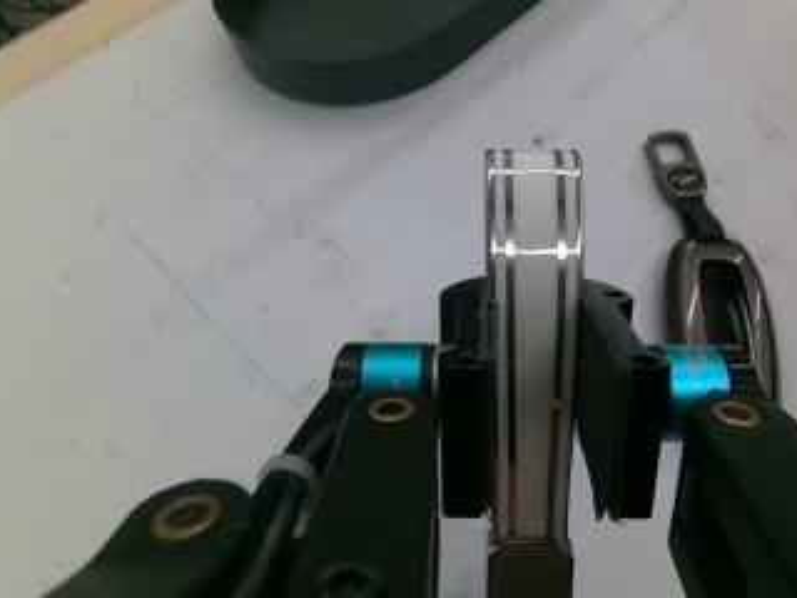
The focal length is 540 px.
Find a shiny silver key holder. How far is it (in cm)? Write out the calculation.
Pixel: (718, 312)
Endpoints: (669, 271), (753, 262)
Span in the image = sqrt((753 - 669)^2 + (271 - 262)^2) = 84 px
Physical span ≈ 3.4 cm
Depth = focal length * physical span / span in the image = 540 * 3.4 / 84 = 21.9 cm
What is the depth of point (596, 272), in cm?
23.8
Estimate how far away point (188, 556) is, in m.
0.05
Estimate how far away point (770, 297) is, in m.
0.23
